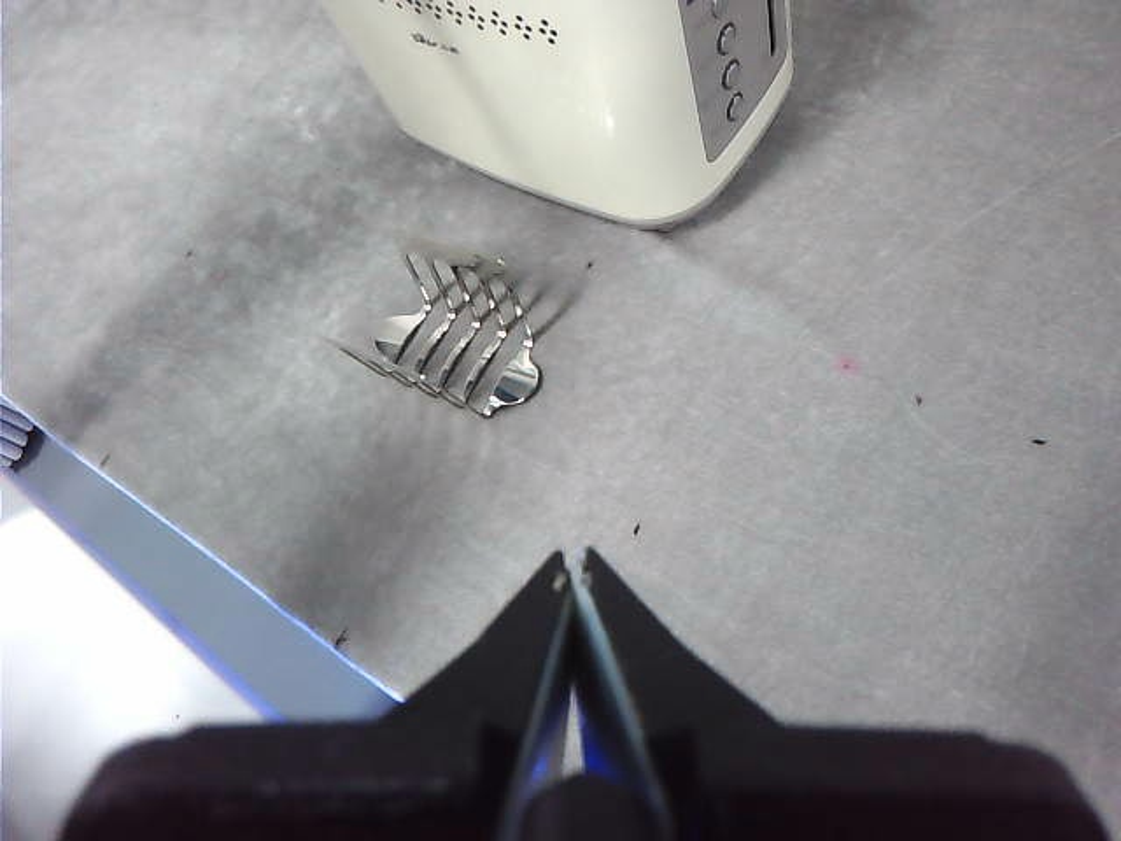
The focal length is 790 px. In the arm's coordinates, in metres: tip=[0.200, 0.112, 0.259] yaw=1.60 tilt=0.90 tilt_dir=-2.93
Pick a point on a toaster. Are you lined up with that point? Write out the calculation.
Toaster: pixel (620, 109)
Spot straight below the gripper: (700, 766)
Gap right in the image ≈ -0.008 m
Gap up in the image ≈ 0.266 m
Image right, in the arm's axes = (cos(yaw), sin(yaw)) = (cos(1.60), sin(1.60)) = (-0.029, 1.000)
Image up, in the arm's axes = (-sin(yaw), cos(yaw)) = (-1.000, -0.029)
Move = gap right × image right + gap up × image up = -0.008 × (-0.029, 1.000) + 0.266 × (-1.000, -0.029) = (-0.266, -0.016) m
New position = tip + move = (0.200, 0.112) + (-0.266, -0.016) = (-0.066, 0.096) m
Length of the move = √((-0.266)² + (-0.016)²) = 0.266 m
Lined up (within 0.02 m)? 0.266 ≥ 0.02, so no
